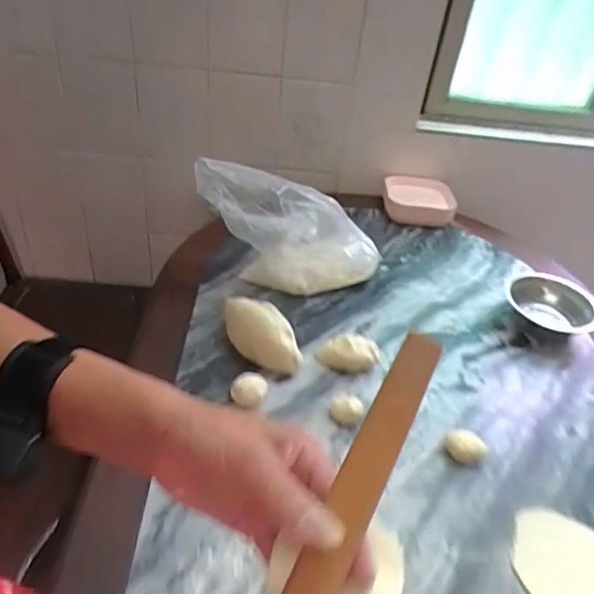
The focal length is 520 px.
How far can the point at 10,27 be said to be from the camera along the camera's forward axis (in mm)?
996

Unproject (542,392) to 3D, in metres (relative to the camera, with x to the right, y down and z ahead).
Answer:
(0.369, 0.144, 0.784)

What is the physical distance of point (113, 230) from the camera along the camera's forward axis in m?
1.412

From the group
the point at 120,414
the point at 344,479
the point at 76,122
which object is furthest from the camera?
the point at 76,122

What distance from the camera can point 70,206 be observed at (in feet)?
4.537

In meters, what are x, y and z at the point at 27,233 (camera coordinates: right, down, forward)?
(-0.747, -0.176, 1.445)

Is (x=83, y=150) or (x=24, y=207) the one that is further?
(x=24, y=207)

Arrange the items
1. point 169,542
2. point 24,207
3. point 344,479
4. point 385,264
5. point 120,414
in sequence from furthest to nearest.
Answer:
point 24,207
point 385,264
point 169,542
point 120,414
point 344,479

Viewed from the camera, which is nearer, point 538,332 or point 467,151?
point 538,332

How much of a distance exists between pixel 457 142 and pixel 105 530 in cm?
112.7

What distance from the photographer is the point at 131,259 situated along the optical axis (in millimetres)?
1462

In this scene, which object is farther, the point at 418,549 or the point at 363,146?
the point at 363,146

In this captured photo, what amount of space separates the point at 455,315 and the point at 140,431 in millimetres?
725

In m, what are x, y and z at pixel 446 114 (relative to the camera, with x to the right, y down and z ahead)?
(0.373, -0.456, 1.297)

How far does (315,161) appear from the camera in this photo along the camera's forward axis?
4.150ft

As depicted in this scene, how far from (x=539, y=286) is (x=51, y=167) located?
1151 mm

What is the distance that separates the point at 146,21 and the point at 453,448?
2.960 feet

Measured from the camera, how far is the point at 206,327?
2.716ft

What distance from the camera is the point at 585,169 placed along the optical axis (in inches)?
53.22

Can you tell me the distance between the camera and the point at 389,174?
1.281 metres

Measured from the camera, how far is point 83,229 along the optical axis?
142.0 centimetres

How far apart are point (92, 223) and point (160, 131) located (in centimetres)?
36.9

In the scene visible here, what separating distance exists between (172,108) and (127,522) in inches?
35.38
